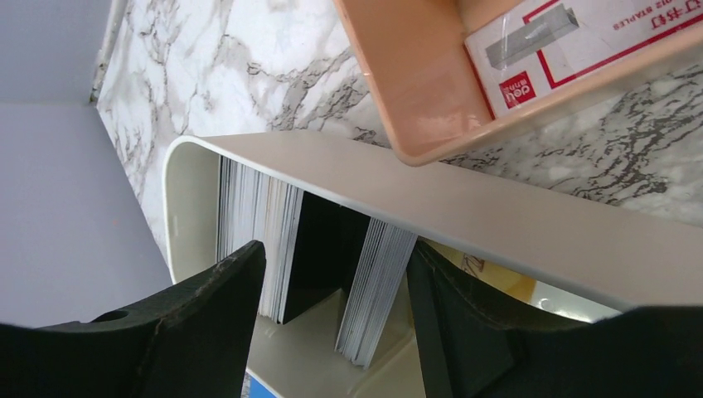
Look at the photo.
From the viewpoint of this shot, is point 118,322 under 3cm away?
No.

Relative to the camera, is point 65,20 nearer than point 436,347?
No.

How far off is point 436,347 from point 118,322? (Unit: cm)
Best guess: 7.6cm.

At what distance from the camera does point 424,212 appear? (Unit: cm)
Looks like 10.2cm.

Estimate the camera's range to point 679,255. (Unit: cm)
Depth: 9.4cm.

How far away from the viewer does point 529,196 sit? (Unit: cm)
Roughly 12.9cm from the viewpoint.

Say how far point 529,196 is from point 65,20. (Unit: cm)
44.2cm or so.

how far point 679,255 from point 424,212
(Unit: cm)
Somewhere around 6.8cm.

